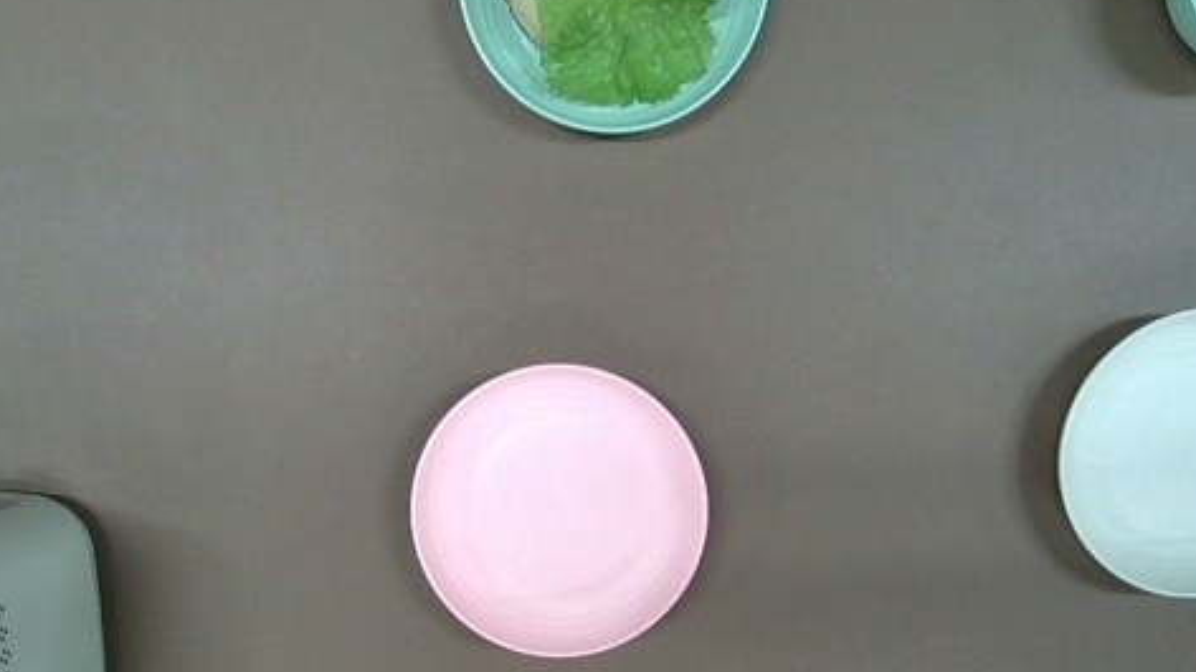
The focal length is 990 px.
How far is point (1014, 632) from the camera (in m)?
0.697
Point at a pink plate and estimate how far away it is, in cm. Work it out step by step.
Pixel: (561, 510)
Endpoints: (411, 510), (708, 510)
Span in pixels = 708 − 411 = 297 px
Physical span ≈ 20.1 cm
Distance = focal length × physical span ÷ span in pixels = 990 × 20.1 ÷ 297 = 67.0 cm
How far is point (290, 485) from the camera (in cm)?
68.1
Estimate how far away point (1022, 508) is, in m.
0.686
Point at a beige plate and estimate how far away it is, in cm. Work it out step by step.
Pixel: (1192, 452)
Endpoints: (1187, 310), (1187, 597)
Span in pixels = 597 − 310 = 287 px
Physical span ≈ 19.4 cm
Distance = focal length × physical span ÷ span in pixels = 990 × 19.4 ÷ 287 = 66.9 cm
